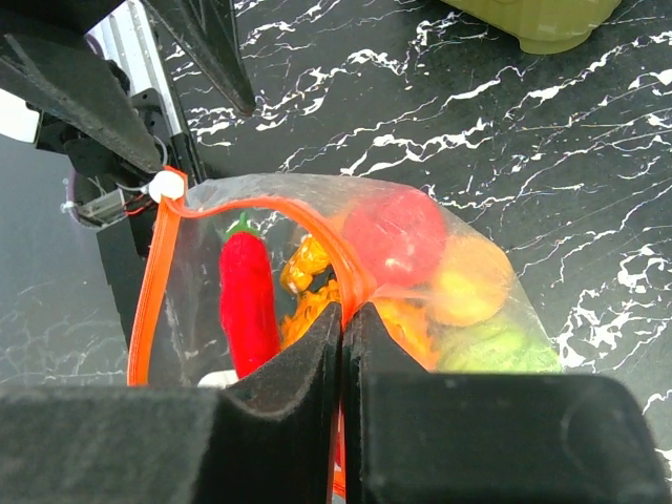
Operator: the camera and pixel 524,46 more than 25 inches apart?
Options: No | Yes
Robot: No
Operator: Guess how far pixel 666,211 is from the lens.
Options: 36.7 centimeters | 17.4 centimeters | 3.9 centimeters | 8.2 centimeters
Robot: 36.7 centimeters
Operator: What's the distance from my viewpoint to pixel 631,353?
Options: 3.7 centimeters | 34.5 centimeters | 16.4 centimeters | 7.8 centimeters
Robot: 34.5 centimeters
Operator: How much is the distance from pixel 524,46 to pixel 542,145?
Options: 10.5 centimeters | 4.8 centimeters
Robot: 10.5 centimeters
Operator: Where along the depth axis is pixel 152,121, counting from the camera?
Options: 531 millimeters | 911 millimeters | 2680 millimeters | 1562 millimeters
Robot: 531 millimeters
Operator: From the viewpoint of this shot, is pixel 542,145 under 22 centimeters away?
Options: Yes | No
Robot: No
